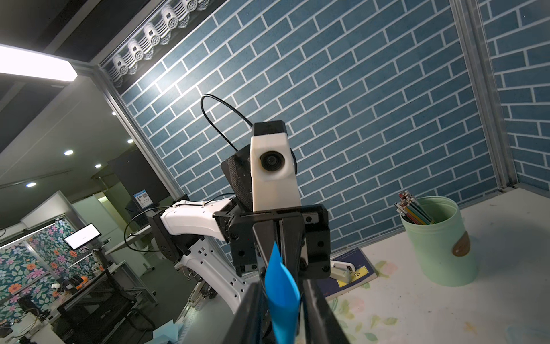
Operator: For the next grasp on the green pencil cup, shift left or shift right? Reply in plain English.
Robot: Measured against the claw, the green pencil cup lies right.
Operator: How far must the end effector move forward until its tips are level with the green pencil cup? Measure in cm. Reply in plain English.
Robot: The approach depth from the fingertips to the green pencil cup is about 23.8 cm.
